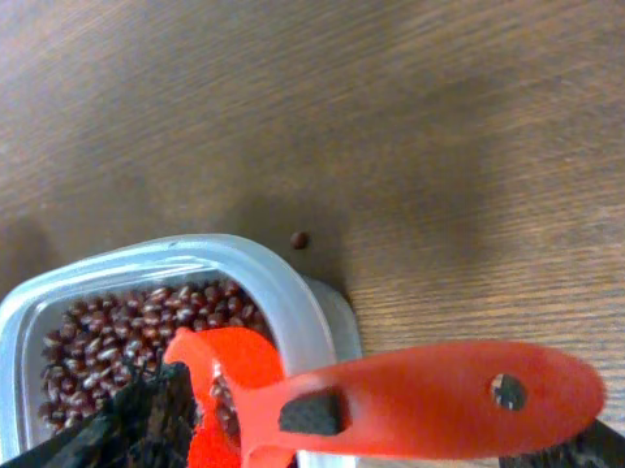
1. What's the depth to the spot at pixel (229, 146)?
22.2 centimeters
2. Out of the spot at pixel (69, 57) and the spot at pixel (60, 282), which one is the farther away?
the spot at pixel (69, 57)
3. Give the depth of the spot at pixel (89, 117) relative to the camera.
28.2 centimeters
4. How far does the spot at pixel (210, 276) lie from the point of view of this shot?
17.2 centimeters
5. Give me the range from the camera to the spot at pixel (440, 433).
6.8 centimeters
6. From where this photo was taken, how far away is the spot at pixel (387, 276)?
17.7 centimeters
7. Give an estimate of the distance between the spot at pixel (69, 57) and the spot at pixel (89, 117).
4.9 centimeters
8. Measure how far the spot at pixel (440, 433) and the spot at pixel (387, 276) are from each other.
11.0 centimeters
